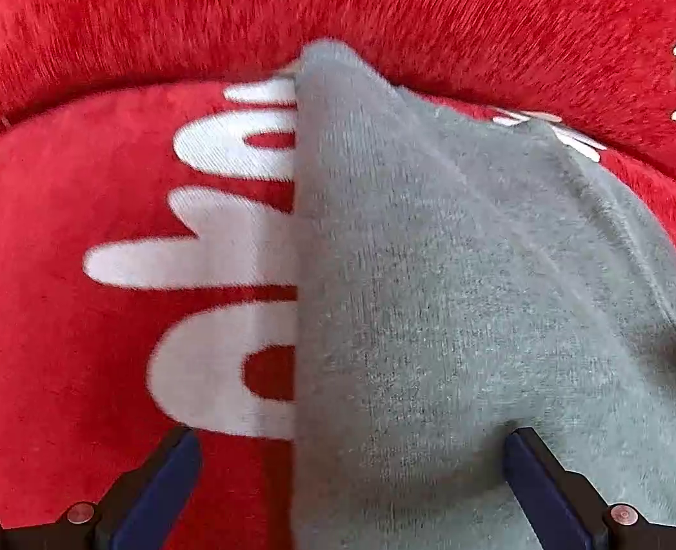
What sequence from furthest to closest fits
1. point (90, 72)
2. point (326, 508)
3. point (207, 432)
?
point (90, 72)
point (207, 432)
point (326, 508)

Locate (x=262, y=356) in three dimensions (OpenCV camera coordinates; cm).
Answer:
(-3.0, 3.2, 15.3)

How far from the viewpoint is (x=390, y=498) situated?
0.10 m

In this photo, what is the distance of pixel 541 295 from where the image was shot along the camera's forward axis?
0.424 feet

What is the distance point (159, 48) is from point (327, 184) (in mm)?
157

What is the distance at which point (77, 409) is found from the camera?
12.8 cm

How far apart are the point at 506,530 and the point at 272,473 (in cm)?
8.3

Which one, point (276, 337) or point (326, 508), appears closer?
point (326, 508)

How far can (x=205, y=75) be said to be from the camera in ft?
0.76

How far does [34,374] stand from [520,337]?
19.5cm

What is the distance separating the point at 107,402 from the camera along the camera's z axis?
0.434 ft

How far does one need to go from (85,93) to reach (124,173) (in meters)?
0.10

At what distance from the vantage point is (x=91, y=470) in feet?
0.38

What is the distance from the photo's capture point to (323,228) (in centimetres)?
14.1

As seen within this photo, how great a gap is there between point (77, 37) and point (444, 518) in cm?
29.4

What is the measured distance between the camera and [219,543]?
0.11 m

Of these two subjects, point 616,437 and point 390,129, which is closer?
point 616,437

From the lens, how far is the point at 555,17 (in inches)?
7.09

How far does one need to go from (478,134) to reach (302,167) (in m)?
0.10

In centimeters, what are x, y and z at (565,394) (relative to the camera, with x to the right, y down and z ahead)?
(7.7, 3.9, 11.4)

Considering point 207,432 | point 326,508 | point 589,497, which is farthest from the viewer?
point 207,432

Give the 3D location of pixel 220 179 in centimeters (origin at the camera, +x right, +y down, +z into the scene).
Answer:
(-6.1, -5.1, 19.8)

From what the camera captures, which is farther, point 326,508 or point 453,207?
point 453,207
